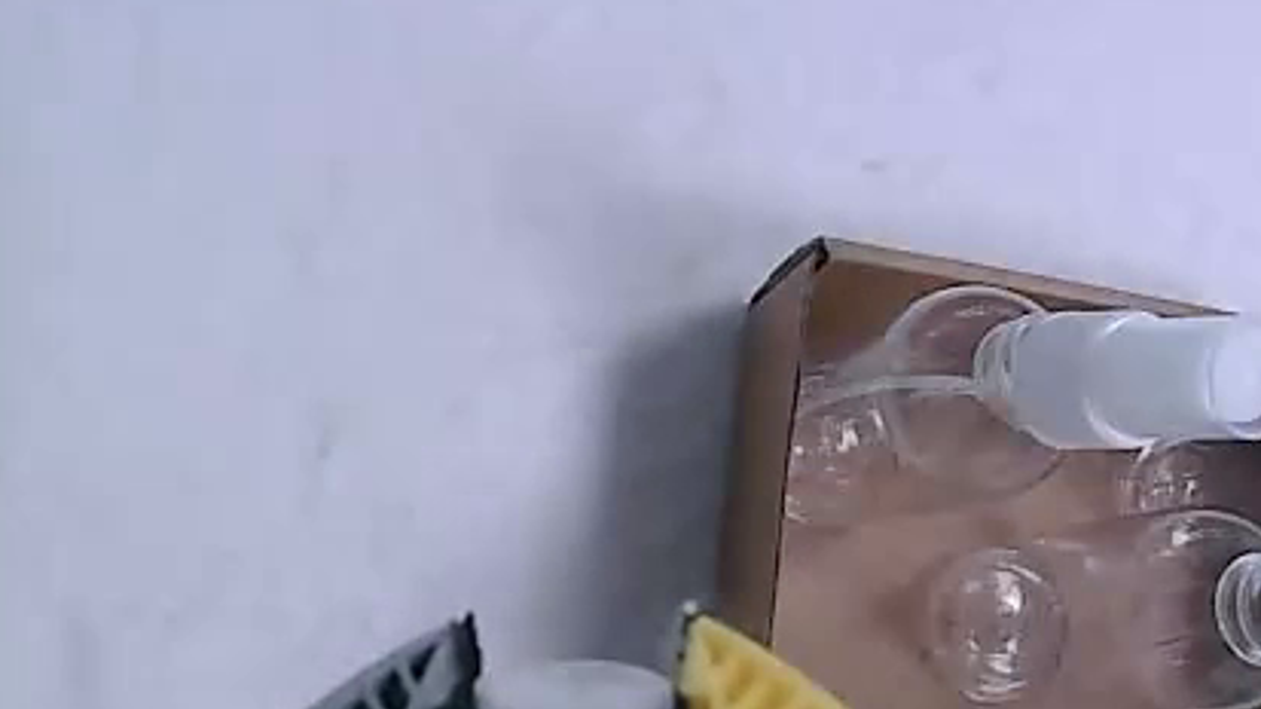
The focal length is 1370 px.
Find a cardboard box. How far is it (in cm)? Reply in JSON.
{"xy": [822, 597], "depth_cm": 33.5}
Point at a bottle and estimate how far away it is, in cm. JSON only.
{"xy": [1177, 612], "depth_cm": 35.3}
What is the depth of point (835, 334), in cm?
33.1
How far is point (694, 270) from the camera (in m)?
0.35
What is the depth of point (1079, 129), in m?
0.38
